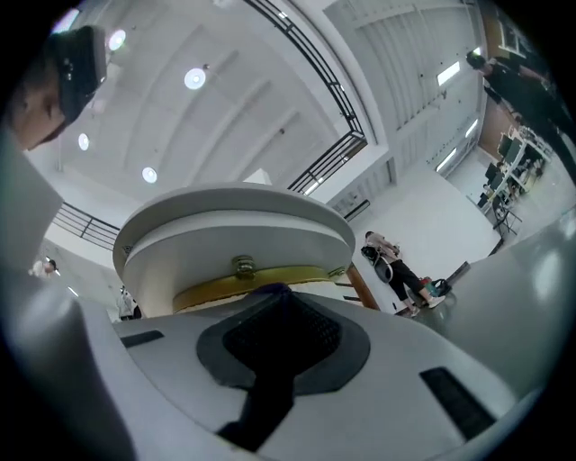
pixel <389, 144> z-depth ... 188.1 centimetres
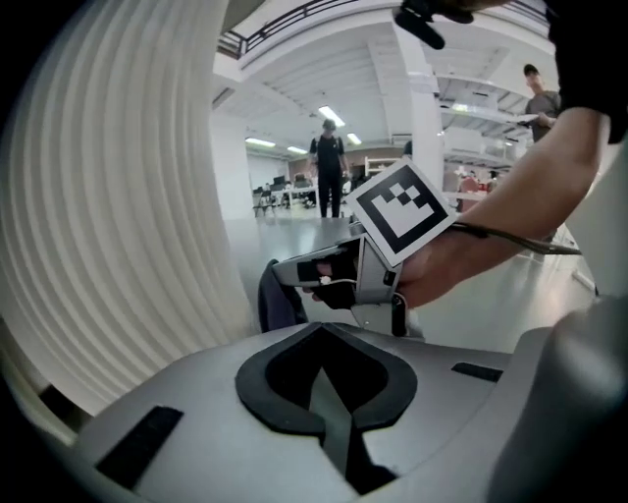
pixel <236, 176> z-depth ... 328.7 centimetres
